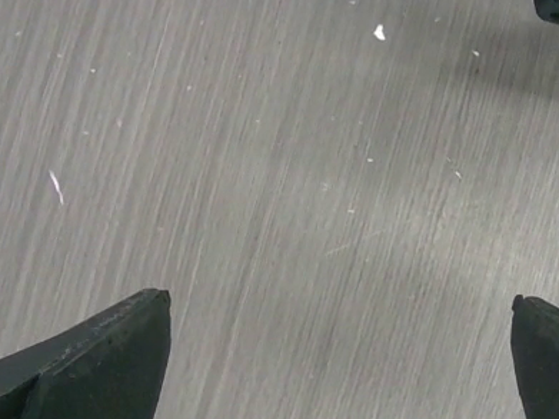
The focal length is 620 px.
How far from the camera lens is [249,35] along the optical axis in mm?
418

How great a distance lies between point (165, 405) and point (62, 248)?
0.418ft

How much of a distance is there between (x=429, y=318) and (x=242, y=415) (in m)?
0.136

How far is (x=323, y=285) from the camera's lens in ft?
1.290

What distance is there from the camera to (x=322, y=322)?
39.1cm

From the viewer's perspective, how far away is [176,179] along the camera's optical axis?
42.2 cm

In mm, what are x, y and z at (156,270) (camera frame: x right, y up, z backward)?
(-80, -41, -420)

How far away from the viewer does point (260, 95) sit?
1.355ft

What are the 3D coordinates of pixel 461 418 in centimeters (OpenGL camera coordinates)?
(11.2, -12.9, -36.7)

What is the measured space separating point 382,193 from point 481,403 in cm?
14.4

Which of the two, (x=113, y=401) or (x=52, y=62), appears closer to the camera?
(x=113, y=401)

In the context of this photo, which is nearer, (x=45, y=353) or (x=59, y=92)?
(x=45, y=353)

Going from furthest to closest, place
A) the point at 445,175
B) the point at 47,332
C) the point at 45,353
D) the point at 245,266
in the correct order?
1. the point at 47,332
2. the point at 245,266
3. the point at 445,175
4. the point at 45,353

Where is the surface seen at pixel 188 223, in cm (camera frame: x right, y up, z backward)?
(-5.9, -1.0, -41.7)

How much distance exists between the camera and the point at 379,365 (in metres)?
0.381

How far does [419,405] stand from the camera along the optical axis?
37.3 cm

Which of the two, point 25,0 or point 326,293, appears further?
point 25,0

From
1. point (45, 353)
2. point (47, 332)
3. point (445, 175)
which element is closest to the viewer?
point (45, 353)

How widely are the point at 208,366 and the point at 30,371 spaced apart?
0.319 meters

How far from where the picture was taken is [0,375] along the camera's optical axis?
0.315ft

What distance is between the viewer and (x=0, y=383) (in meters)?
0.092

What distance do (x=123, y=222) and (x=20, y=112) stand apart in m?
0.109

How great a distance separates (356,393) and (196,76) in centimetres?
23.3
